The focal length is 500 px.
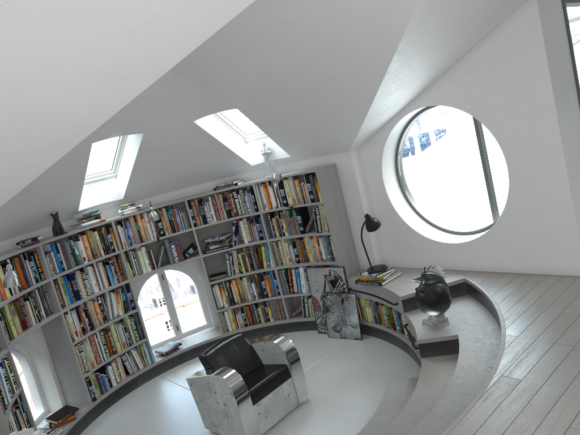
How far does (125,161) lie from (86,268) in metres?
1.33

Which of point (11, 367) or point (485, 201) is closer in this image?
point (11, 367)

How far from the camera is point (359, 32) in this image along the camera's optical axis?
140 inches

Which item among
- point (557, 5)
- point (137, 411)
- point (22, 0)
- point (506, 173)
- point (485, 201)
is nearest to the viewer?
point (22, 0)

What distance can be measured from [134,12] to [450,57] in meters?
3.35

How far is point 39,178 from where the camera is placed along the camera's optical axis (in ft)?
15.9

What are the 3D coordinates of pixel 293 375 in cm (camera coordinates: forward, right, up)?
(473, 3, -163)

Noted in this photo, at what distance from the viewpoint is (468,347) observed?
4.05 m

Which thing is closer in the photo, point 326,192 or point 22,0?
point 22,0

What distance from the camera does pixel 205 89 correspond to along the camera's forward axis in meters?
4.98

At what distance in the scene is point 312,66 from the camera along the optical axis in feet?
13.6

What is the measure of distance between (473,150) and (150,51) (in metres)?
23.6

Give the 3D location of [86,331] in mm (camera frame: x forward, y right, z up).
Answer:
(5722, -2314, -1466)

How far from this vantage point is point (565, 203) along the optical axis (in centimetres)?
437

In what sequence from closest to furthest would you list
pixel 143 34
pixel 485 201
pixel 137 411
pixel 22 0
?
pixel 22 0 → pixel 143 34 → pixel 137 411 → pixel 485 201

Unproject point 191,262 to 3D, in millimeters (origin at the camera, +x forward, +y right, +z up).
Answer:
(6859, -1350, -821)

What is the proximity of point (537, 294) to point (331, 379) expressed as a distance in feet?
7.06

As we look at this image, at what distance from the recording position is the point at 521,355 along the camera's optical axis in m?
3.42

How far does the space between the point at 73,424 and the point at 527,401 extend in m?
4.48

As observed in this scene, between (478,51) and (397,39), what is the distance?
1.41 metres

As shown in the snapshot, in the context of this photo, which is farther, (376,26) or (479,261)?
(479,261)

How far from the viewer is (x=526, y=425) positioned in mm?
2721

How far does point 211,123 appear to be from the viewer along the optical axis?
587 cm
